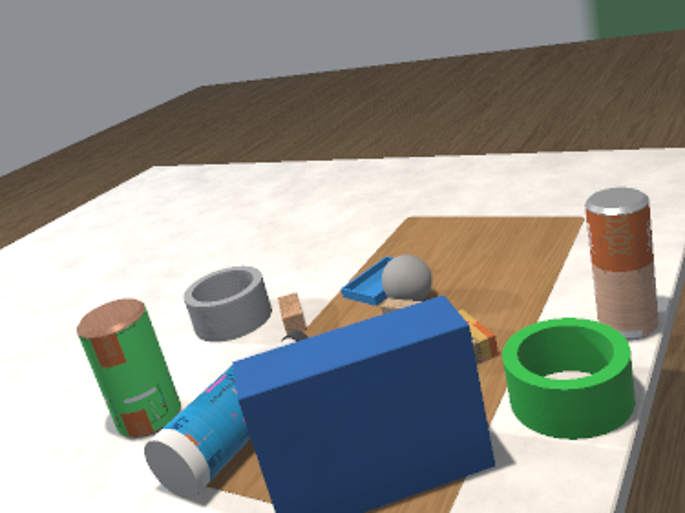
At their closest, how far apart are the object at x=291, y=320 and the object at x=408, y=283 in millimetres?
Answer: 94 mm
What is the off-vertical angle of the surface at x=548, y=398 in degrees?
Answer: 0 degrees
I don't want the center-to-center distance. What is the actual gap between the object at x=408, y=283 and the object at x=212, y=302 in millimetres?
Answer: 144 mm
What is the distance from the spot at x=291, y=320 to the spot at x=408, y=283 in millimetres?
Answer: 138 mm
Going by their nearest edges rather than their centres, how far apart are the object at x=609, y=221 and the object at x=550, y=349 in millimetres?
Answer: 43 mm
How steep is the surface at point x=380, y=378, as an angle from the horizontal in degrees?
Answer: 90 degrees
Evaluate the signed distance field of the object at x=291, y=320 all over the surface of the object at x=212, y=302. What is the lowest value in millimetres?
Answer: 15 mm
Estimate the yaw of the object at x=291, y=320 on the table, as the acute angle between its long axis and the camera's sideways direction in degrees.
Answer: 80 degrees
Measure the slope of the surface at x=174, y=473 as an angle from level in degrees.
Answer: 90 degrees
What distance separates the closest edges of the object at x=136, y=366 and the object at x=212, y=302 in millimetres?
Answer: 100 mm
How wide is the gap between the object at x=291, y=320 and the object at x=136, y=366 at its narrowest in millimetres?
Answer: 139 mm
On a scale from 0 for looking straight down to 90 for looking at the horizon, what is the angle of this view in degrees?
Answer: 65 degrees
